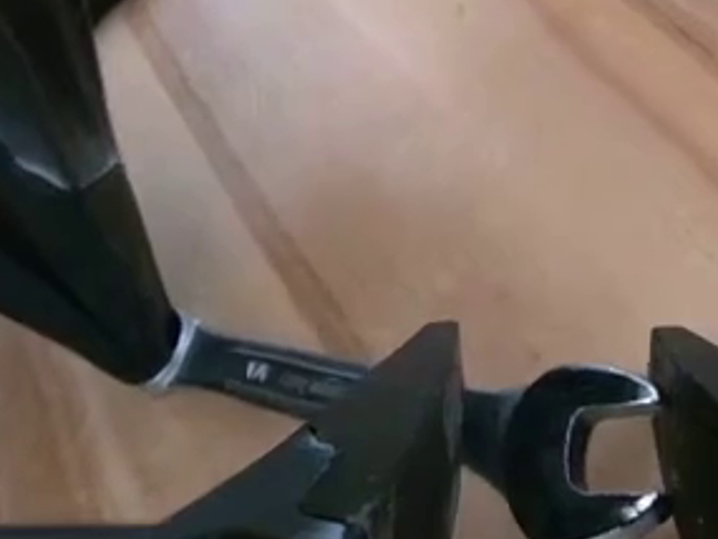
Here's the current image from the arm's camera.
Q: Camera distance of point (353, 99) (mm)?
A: approximately 165 mm
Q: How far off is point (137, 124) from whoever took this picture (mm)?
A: approximately 205 mm
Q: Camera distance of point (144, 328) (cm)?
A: approximately 15.6 cm
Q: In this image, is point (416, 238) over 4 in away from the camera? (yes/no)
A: yes
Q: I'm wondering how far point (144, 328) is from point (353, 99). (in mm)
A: approximately 59 mm
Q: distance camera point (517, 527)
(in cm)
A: approximately 11.1 cm
